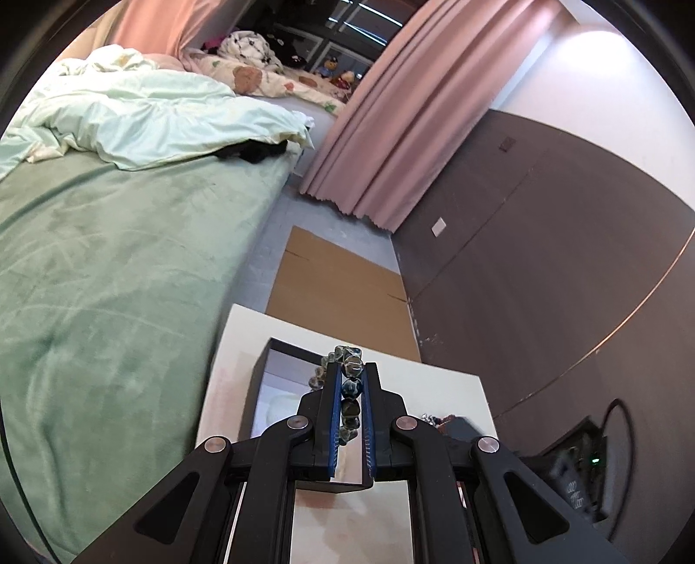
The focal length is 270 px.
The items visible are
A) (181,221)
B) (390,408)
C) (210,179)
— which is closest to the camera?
(390,408)

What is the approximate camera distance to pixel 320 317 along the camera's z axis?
1.014 meters

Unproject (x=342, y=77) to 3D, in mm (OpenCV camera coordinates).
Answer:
(-61, -1938, 1708)

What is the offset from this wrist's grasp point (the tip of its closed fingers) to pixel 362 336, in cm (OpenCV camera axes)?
(5.4, 10.4, 93.0)

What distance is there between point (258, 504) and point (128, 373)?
22.6 centimetres

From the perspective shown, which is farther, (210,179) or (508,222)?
(508,222)

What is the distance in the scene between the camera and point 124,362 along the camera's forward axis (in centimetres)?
17.8

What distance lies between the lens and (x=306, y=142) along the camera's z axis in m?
0.689

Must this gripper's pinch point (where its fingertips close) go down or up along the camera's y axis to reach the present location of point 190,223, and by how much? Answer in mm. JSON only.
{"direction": "up", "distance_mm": 153}

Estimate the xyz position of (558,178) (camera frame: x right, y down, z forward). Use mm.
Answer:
(810, -477, 715)

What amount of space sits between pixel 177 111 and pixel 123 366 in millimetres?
652

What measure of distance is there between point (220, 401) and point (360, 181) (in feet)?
4.978

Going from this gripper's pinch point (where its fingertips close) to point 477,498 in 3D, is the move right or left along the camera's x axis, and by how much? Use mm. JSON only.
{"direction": "right", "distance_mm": 32}

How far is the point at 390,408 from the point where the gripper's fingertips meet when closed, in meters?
0.050

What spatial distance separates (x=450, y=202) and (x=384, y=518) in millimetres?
1475

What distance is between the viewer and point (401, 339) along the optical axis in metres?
1.174

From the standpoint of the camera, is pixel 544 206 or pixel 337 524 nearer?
pixel 337 524

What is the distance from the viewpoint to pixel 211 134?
472mm

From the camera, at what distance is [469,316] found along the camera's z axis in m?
0.984

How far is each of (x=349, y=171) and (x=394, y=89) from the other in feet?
1.883

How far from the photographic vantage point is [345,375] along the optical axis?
0.108 metres

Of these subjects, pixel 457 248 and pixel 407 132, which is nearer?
pixel 457 248

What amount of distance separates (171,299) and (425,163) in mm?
1567

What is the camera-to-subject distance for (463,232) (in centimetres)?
117.9

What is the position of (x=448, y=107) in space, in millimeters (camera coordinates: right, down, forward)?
(571, -1118, 1161)

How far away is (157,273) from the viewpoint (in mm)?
257

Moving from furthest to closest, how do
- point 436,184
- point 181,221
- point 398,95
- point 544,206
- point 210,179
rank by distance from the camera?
point 436,184 → point 398,95 → point 544,206 → point 210,179 → point 181,221
